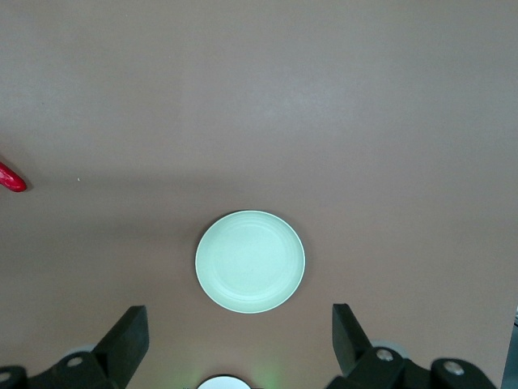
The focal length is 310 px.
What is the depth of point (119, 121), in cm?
59.8
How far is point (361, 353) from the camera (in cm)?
11.2
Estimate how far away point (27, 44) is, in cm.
56.4
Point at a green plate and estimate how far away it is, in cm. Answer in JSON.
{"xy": [250, 261], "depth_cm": 65.8}
